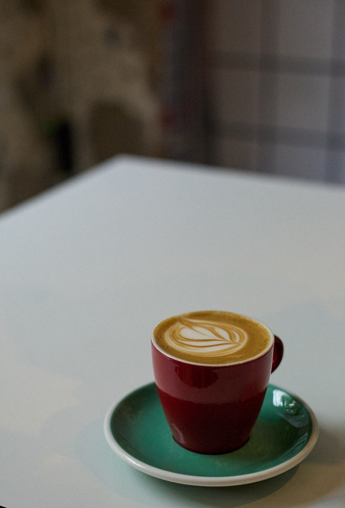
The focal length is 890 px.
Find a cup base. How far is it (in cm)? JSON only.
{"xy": [213, 451], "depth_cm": 60.9}
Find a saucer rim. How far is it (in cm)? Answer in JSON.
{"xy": [210, 480], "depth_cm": 56.4}
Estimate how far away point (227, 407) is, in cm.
59.5
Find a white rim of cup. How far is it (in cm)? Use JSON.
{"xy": [218, 364], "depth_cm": 58.4}
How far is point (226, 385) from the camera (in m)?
0.587
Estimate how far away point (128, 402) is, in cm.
65.4
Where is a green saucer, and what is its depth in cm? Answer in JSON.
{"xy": [188, 467], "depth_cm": 59.6}
